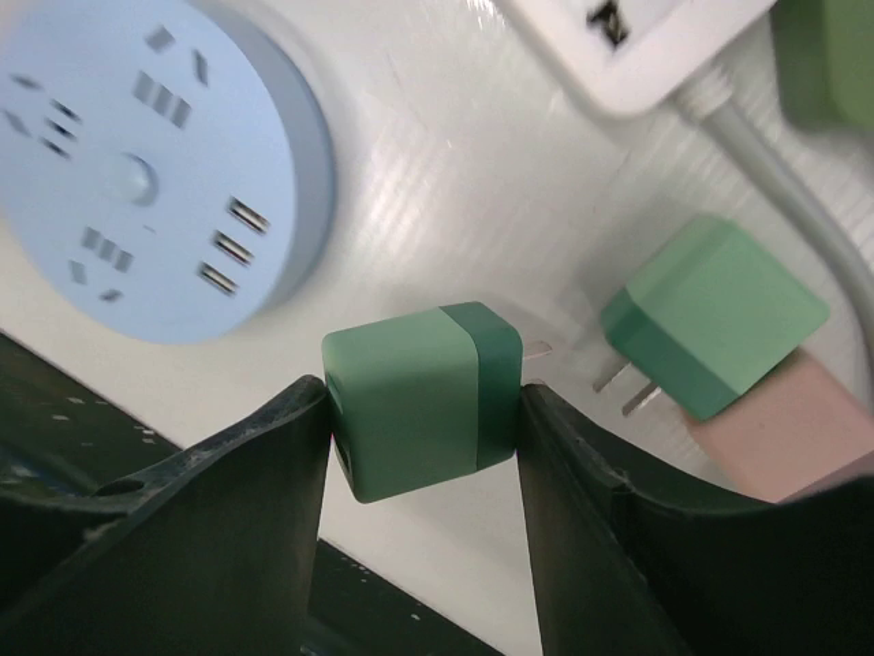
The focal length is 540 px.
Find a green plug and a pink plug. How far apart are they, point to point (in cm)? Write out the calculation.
Green plug: pixel (410, 410), depth ≈ 12.8 cm
Pink plug: pixel (792, 438), depth ≈ 15.1 cm
Gap in the image plane ≈ 10.8 cm
Depth gap = 15.1 - 12.8 = 2.3 cm
Total distance = √(gap in the image plane² + depth gap²) = √(10.8² + 2.3²) = 11.0 cm
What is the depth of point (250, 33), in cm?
15.4
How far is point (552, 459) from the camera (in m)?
0.10
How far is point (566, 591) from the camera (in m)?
0.09
